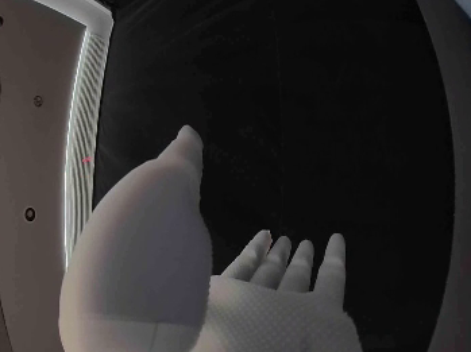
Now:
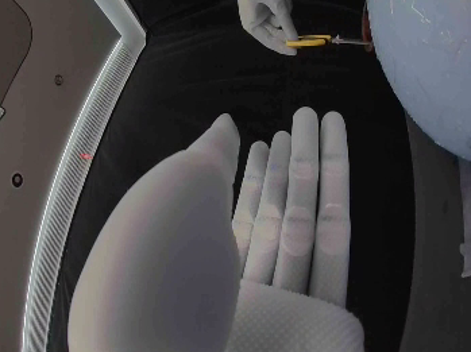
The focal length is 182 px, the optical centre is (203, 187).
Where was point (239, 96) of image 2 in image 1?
[222, 32]
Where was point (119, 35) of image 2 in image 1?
[84, 26]
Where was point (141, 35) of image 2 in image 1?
[106, 15]
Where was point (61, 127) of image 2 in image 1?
[55, 143]
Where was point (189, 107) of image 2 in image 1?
[173, 65]
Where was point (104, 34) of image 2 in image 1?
[69, 32]
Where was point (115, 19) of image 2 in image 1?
[75, 13]
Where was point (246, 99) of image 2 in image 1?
[230, 33]
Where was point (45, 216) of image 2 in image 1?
[66, 233]
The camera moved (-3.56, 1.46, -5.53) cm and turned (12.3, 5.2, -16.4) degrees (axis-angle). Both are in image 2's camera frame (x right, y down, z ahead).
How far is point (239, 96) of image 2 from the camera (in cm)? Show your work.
Match in image 1: (222, 32)
Lens distortion: too large to triangulate
Depth ≈ 82.2 cm
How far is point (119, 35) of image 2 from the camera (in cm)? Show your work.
Match in image 1: (84, 26)
Lens distortion: too large to triangulate
Depth ≈ 124.1 cm
